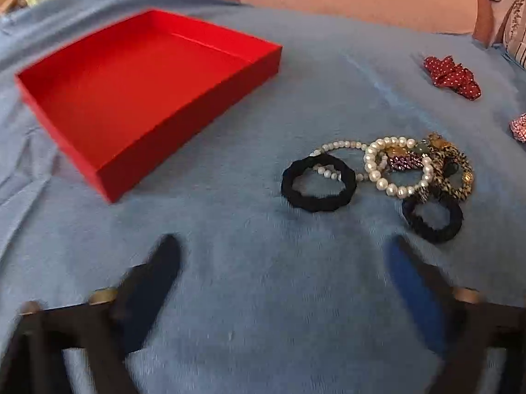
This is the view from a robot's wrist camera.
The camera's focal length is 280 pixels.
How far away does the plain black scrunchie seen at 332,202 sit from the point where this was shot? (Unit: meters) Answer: 0.191 meters
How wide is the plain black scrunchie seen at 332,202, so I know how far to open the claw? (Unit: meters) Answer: 0.055 meters
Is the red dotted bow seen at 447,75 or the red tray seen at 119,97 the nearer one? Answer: The red tray
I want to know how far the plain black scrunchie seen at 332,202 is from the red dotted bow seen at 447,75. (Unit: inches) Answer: 11.8 inches
